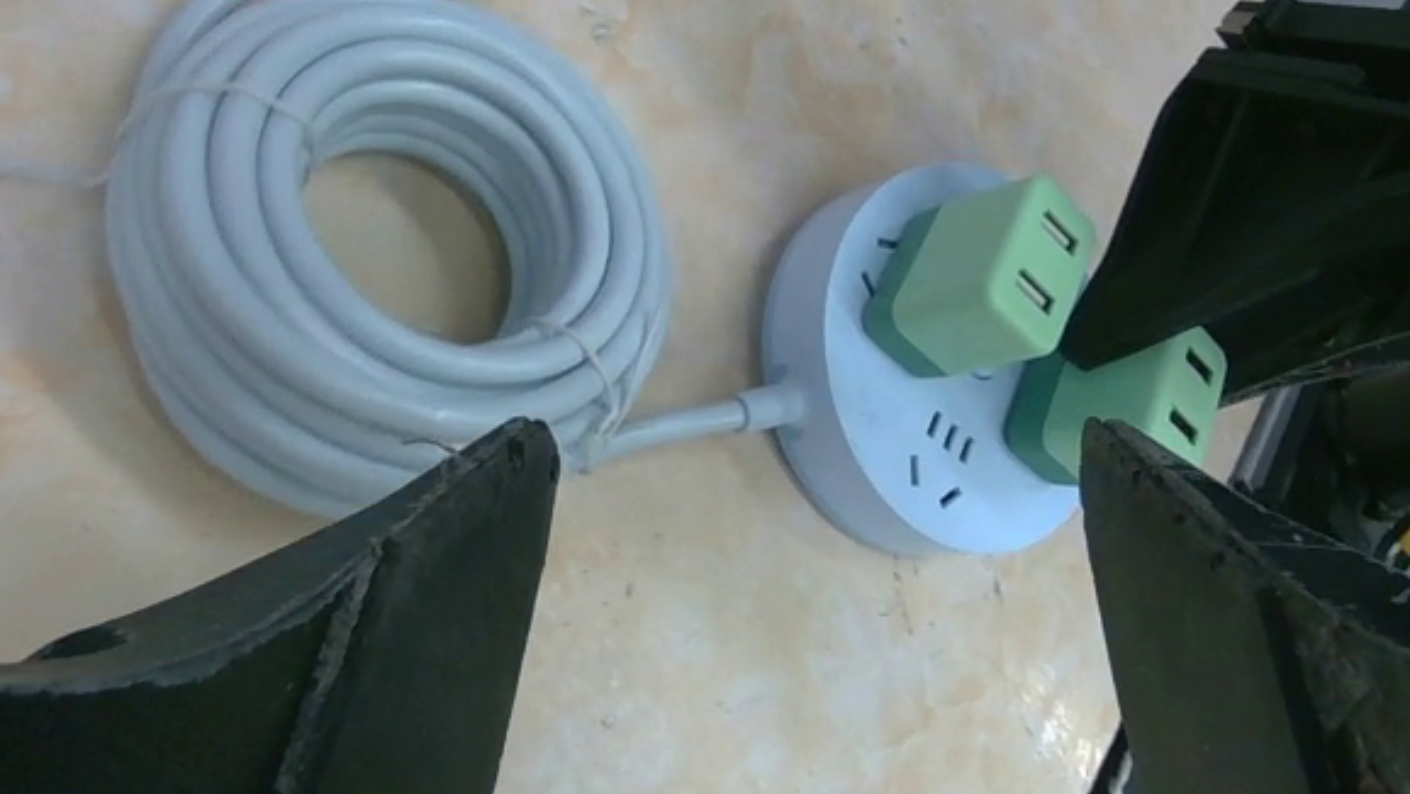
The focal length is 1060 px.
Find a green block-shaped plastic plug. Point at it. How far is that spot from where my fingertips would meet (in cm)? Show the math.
Where the fingertips would meet: pixel (813, 446), depth ≈ 14.9 cm
Green block-shaped plastic plug: pixel (980, 286), depth ≈ 23.6 cm
Forward = object depth - fingertip depth = 23.6 - 14.9 = 8.7 cm
Right of the fingertips ≈ 3.7 cm
Down from the fingertips ≈ -2.4 cm
Straight-line distance = sqrt(forward^2 + right^2 + down^2) = sqrt(8.7^2 + 3.7^2 + (-2.4)^2) = 9.8 cm
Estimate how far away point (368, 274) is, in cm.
22.6
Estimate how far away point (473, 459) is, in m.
0.124
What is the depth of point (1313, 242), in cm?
22.7
